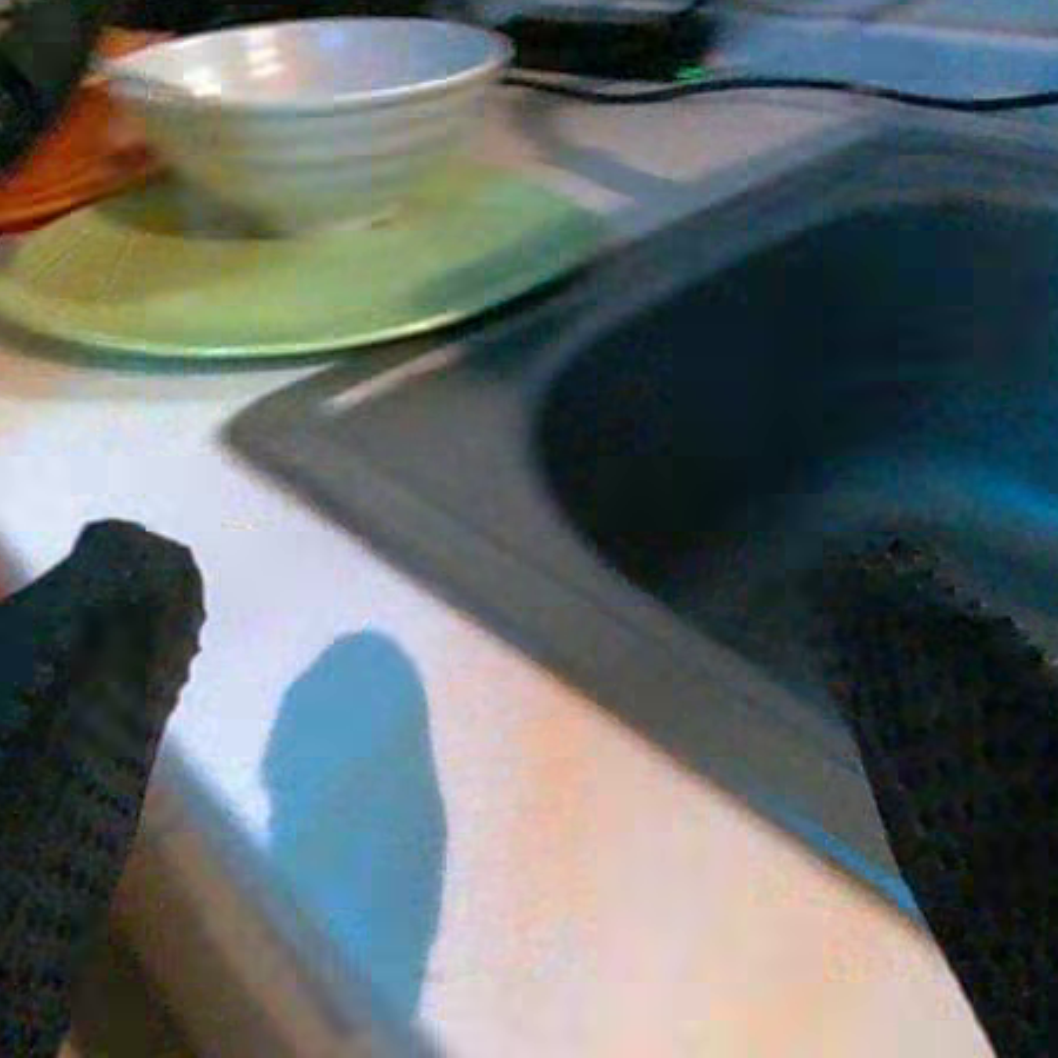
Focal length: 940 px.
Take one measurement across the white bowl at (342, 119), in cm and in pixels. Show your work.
Physical size ≈ 12.6 cm
Edge pixels: (149, 141), (481, 104)
Apparent size = √((481 - 149)² + (141 - 104)²) = 334 px
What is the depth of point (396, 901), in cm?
15.6
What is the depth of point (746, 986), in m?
0.139
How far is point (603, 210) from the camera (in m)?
0.417
